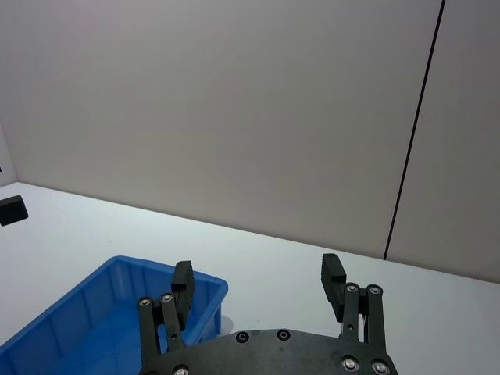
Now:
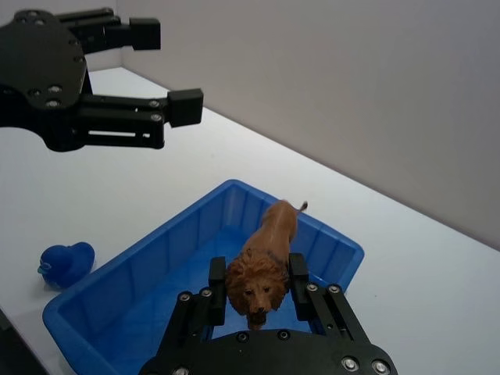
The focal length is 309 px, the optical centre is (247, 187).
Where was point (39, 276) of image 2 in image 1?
out of view
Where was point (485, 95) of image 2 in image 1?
[300, 143]
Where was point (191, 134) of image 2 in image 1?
[89, 227]
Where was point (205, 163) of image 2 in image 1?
[103, 250]
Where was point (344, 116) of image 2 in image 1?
[216, 180]
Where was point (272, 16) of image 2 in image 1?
[138, 116]
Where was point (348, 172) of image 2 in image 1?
[234, 224]
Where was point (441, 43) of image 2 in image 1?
[259, 114]
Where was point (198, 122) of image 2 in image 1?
[29, 217]
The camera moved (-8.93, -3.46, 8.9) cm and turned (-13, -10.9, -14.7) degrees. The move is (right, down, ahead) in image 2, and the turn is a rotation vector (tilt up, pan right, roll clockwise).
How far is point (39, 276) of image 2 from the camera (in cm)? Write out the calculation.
In image 1: out of view, so can't triangulate
Depth: about 32.8 cm
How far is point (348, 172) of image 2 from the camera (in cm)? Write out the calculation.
In image 1: (234, 224)
Lens distortion: small
Without the rotation = (234, 224) rotated by (13, 10.9, 14.7) degrees = (293, 157)
Disparity in x = 293 - 348 = -55 px
Pixels from centre = 293 - 247 = 46 px
Depth = (focal length * move right - pixels from centre * move ahead) / disparity = (309 * (-8.93) - 46 * 8.9) / (-55) = (-2759.37 - 409.4) / (-55) = -3168.77 / (-55) = 57.6 cm
